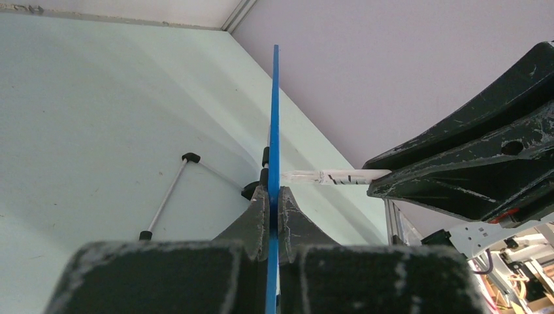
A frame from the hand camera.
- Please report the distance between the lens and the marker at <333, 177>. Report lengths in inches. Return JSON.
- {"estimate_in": 7.3}
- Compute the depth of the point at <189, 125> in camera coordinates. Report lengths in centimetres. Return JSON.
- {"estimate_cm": 43.0}
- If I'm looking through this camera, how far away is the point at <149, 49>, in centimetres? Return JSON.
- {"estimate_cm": 48.4}
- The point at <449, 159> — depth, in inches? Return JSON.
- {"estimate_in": 6.5}
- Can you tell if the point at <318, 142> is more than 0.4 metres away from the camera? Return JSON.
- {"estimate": true}
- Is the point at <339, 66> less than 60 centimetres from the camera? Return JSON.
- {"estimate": false}
